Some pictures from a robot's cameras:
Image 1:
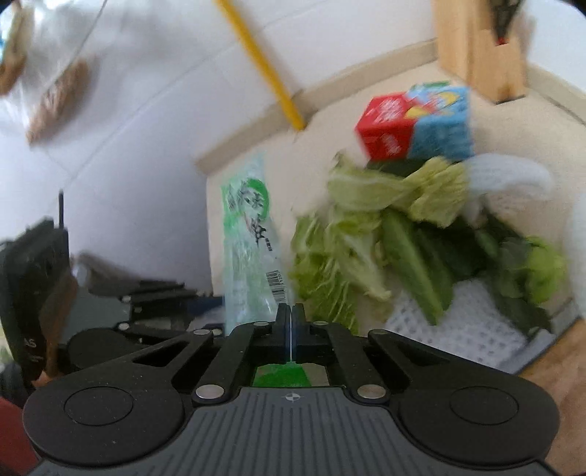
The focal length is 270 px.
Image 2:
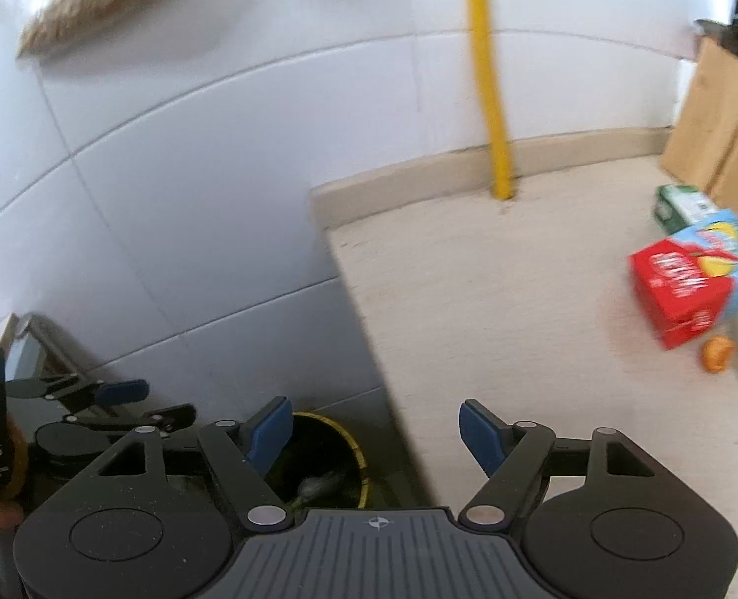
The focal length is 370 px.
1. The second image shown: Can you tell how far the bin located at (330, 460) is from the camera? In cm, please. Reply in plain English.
The depth is 58.9 cm.
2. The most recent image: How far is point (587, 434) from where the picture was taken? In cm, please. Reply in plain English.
Roughly 17.4 cm from the viewpoint.
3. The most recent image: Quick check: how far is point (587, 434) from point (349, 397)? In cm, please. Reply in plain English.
Just about 44.3 cm.
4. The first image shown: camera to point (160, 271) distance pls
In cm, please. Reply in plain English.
Somewhere near 63.3 cm.
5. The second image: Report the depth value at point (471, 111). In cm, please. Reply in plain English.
I'd estimate 33.2 cm.
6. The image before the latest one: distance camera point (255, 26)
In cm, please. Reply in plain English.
Its depth is about 30.2 cm.
